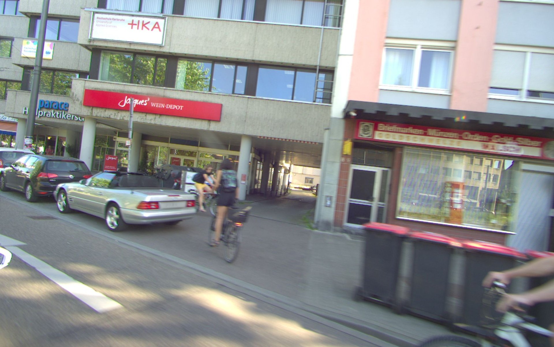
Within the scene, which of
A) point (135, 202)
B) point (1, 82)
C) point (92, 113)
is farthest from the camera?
point (1, 82)

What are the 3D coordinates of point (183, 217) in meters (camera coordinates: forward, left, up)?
(7.00, 2.33, -0.86)

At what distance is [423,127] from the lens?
883cm

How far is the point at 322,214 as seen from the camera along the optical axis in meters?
9.34

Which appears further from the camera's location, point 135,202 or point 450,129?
point 450,129

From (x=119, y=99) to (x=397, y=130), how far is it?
1464 cm

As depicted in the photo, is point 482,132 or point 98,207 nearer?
point 98,207

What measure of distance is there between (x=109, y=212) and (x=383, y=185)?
26.7 ft

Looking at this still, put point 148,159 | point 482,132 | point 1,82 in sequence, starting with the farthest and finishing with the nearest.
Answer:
point 1,82 > point 148,159 > point 482,132

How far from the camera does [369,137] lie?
8997 mm

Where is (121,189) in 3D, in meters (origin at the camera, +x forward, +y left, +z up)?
(6.59, 3.62, -0.19)

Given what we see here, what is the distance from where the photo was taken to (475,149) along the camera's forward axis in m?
8.64

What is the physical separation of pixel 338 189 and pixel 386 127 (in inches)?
94.4

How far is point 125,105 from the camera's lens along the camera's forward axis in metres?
15.8

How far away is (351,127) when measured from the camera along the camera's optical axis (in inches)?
363

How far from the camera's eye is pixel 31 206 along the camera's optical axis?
325 inches

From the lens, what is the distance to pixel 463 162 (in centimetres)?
891

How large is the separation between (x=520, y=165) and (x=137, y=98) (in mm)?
17189

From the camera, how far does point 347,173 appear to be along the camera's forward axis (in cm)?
921

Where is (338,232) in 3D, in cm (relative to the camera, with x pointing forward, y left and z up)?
(922, -195, -159)

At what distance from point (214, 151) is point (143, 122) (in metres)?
6.41

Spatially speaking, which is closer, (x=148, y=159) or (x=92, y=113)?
(x=92, y=113)

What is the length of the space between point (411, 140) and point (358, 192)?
2.30 m
